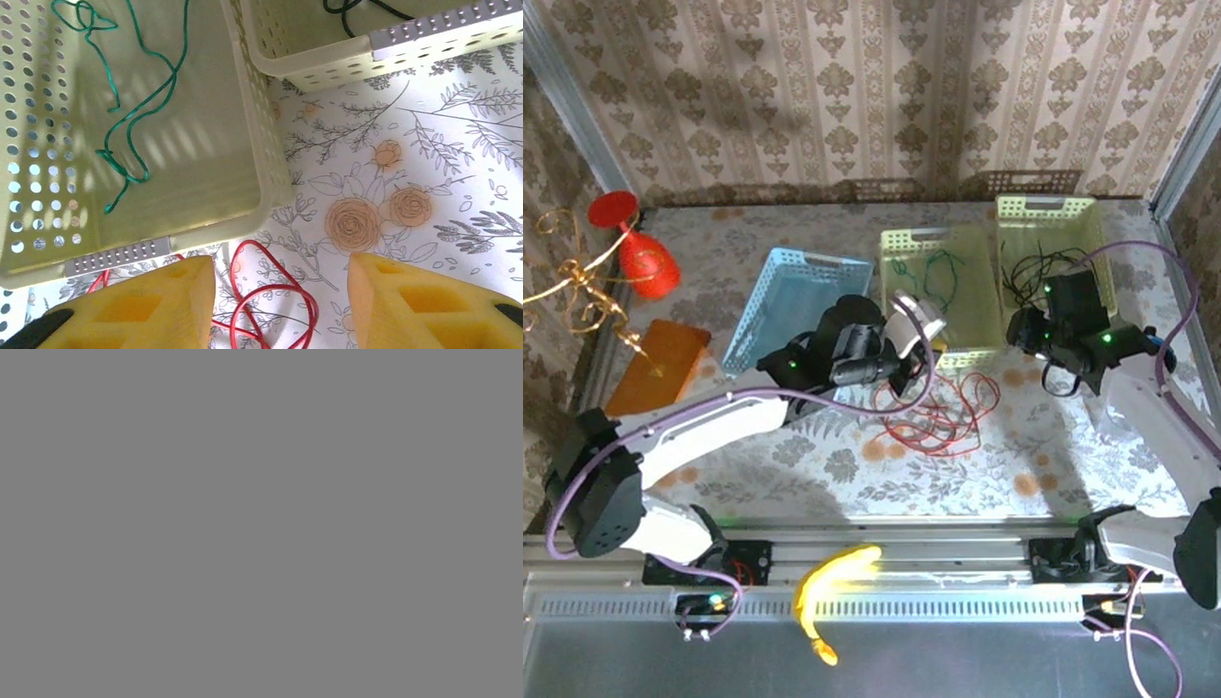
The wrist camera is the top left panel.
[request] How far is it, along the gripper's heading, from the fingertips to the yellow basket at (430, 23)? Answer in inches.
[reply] 3.9 inches
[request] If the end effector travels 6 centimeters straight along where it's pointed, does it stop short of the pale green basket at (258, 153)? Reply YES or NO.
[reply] YES
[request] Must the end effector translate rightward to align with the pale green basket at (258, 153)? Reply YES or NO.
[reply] NO
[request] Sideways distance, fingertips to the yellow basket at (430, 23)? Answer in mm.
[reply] 73 millimeters right
